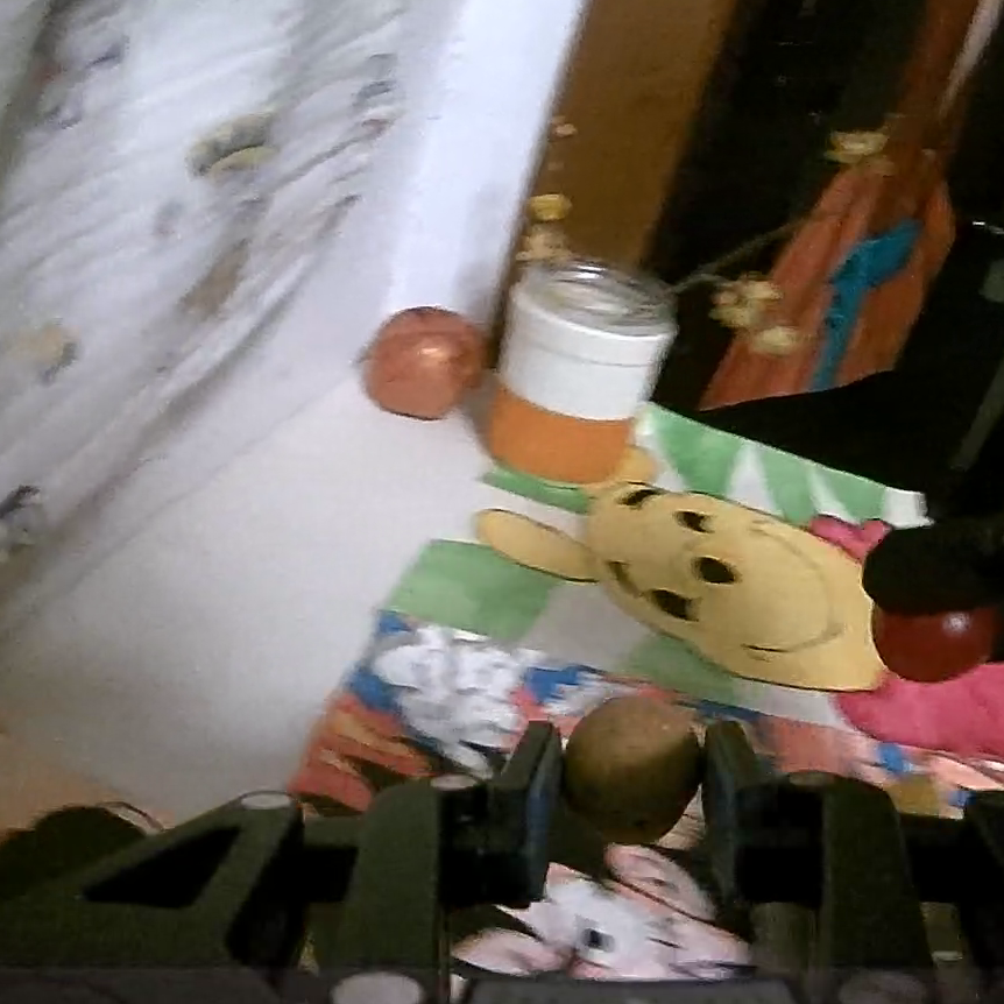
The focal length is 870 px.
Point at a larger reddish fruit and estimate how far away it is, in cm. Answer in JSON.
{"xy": [422, 365], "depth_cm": 45.2}
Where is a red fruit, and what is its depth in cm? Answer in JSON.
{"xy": [934, 641], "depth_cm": 17.7}
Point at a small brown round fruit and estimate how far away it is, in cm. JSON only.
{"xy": [631, 769], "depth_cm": 13.0}
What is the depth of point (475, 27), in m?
0.438
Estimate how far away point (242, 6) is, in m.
0.210
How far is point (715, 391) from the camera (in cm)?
88.0
